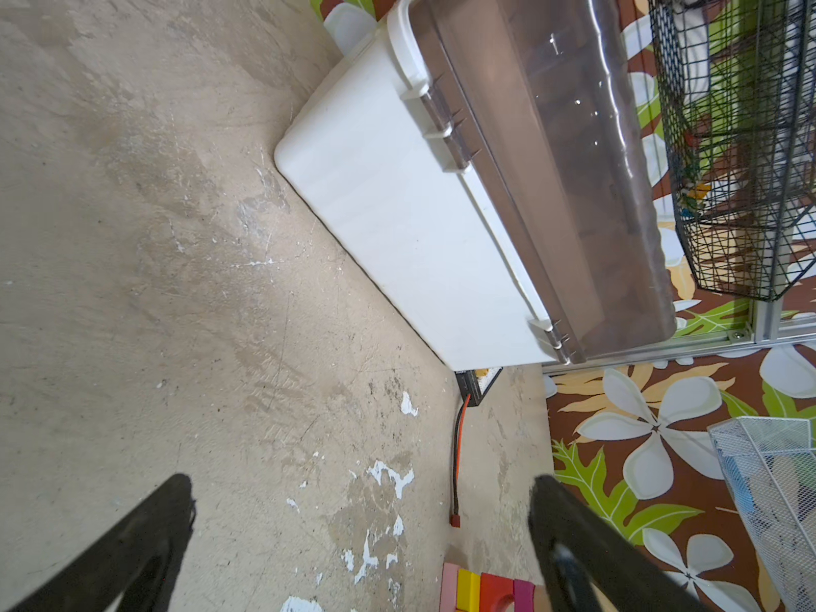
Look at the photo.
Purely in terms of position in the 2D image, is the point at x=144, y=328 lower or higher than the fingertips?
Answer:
Higher.
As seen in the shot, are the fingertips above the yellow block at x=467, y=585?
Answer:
Yes.
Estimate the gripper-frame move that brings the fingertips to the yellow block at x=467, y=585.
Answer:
Right 96 mm, down 260 mm, forward 105 mm.
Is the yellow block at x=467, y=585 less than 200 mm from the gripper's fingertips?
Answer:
No.
